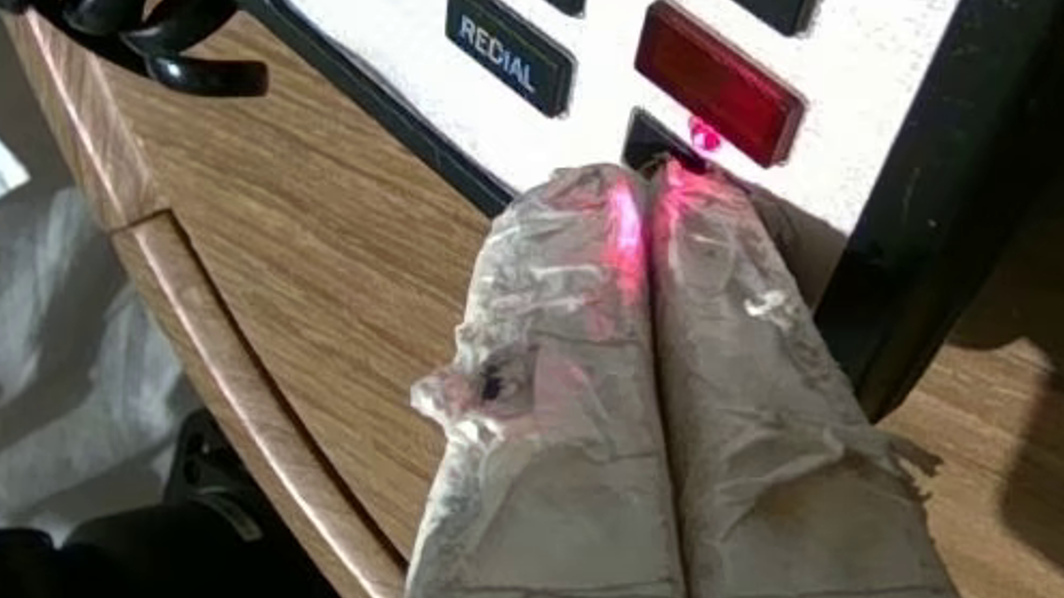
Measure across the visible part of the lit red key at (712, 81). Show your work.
True span ≈ 1.4 cm
Endpoints: (644, 31), (791, 139)
Span in pixels = √((791 - 644)² + (139 - 31)²) = 182 px
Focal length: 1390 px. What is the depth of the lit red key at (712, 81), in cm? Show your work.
Depth = focal length × true span / span in pixels = 1390 × 1.4 / 182 = 10.7 cm
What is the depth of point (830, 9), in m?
0.092
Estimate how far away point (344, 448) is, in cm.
25.7
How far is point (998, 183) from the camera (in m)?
0.095
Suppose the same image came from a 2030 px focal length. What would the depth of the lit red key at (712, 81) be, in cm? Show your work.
Depth = focal length × true span / span in pixels = 2030 × 1.4 / 182 = 15.6 cm
